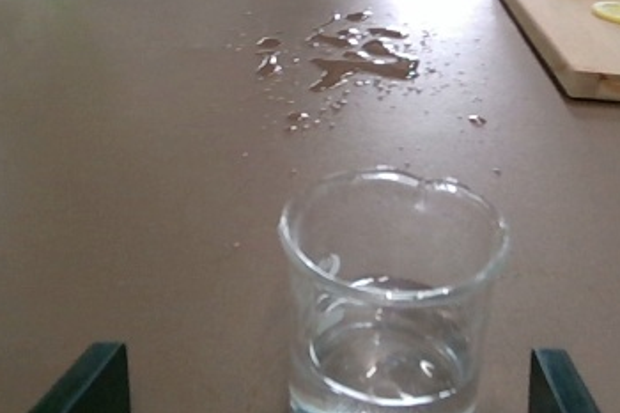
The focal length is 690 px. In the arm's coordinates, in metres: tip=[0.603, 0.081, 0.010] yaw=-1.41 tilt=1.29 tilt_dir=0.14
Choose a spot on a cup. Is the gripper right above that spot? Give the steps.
Cup: pixel (397, 254)
Spot straight below the gripper: (333, 400)
Offset right in the image ≈ 0.019 m
Offset up in the image ≈ 0.073 m
Image right, in the arm's axes = (cos(yaw), sin(yaw)) = (cos(-1.41), sin(-1.41)) = (0.160, -0.987)
Image up, in the arm's axes = (-sin(yaw), cos(yaw)) = (0.987, 0.160)
Move = offset right × image right + offset up × image up = 0.019 × (0.160, -0.987) + 0.073 × (0.987, 0.160) = (0.075, -0.007) m
New position = tip + move = (0.603, 0.081) + (0.075, -0.007) = (0.678, 0.074) m
Length of the move = √(0.075² + (-0.007)²) = 0.075 m
Lined up (within 0.02 m)? 0.075 ≥ 0.02, so no
